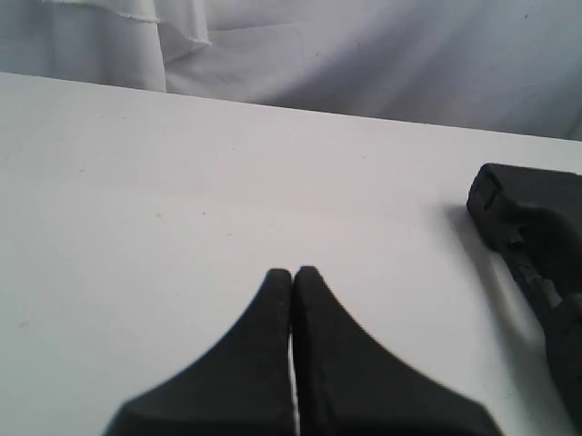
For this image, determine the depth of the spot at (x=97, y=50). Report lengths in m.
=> 0.814
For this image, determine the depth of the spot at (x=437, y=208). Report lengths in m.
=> 0.484
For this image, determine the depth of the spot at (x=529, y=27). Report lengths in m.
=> 0.781
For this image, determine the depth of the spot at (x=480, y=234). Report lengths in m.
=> 0.451
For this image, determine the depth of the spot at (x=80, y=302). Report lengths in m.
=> 0.335
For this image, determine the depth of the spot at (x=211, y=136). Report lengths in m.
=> 0.571
